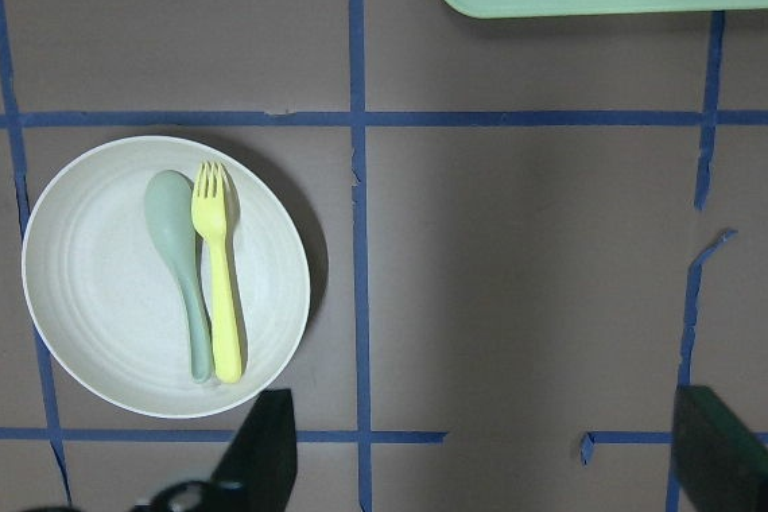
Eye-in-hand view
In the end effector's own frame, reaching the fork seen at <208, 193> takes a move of 171 millimeters to the left, 21 millimeters up and 272 millimeters forward.
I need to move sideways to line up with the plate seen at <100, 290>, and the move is 261 millimeters to the left.
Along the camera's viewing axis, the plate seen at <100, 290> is 454 millimeters out.
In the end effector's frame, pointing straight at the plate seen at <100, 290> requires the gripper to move down.
